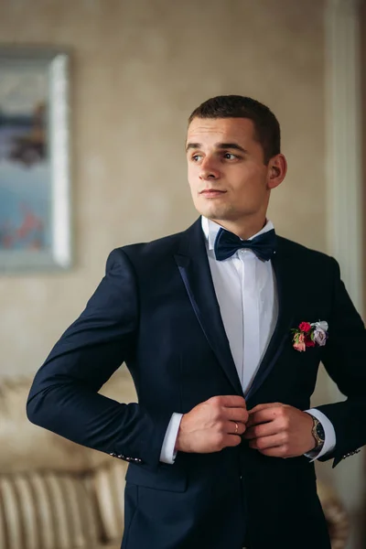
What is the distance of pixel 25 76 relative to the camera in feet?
11.3

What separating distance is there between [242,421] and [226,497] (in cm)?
18

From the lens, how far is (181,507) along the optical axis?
1399 mm

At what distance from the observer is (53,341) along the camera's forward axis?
3.50 meters

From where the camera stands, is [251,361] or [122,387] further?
[122,387]

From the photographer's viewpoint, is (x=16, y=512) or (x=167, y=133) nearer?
(x=16, y=512)

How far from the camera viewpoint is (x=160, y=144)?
3555 millimetres

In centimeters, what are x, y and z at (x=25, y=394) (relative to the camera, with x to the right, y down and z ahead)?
(-66, 51, 318)

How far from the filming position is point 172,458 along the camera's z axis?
4.42 ft

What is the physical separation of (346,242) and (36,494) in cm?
186

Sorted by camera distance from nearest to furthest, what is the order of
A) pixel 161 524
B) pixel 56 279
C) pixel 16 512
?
pixel 161 524 < pixel 16 512 < pixel 56 279

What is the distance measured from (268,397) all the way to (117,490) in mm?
1846

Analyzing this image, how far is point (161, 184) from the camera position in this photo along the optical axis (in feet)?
11.7

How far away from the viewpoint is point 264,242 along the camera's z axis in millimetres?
1552

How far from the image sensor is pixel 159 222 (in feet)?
11.7

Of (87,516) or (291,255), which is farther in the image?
(87,516)

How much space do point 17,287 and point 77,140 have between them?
732mm

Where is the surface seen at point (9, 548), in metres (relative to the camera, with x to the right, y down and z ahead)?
(-0.66, 1.05, 2.90)

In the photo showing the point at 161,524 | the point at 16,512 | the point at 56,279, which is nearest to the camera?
the point at 161,524

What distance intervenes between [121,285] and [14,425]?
1.85 meters

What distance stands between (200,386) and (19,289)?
2185 millimetres

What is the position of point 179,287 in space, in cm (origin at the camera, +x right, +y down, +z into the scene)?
(-1, 3, 147)

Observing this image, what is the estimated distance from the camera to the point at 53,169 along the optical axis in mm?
3469
